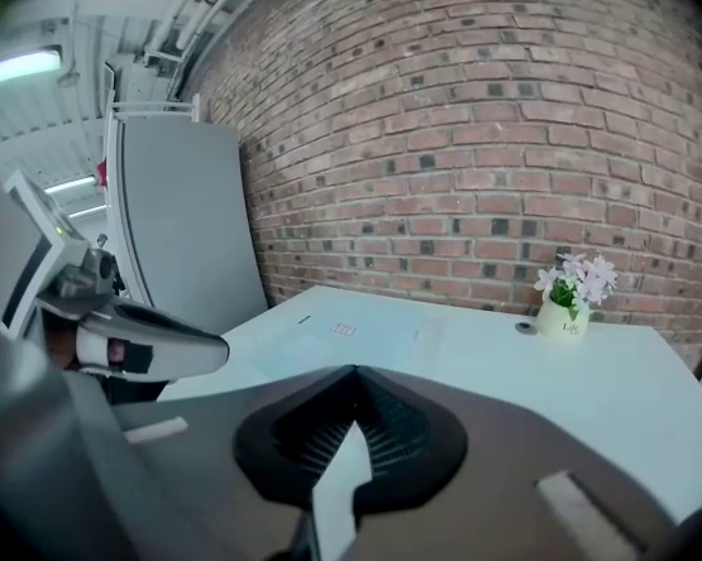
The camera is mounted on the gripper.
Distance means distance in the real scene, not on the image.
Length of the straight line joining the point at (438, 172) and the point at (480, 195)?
12.0cm.

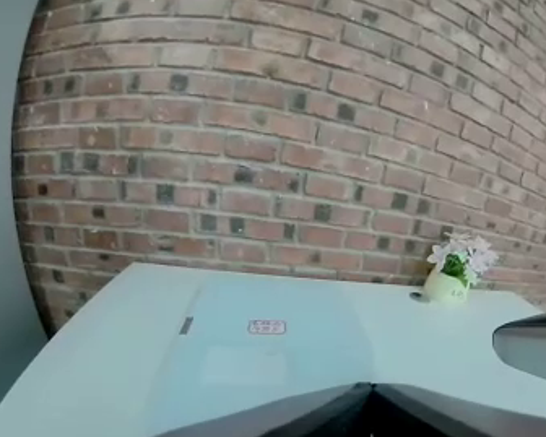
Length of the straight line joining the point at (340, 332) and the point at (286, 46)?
55.9cm.

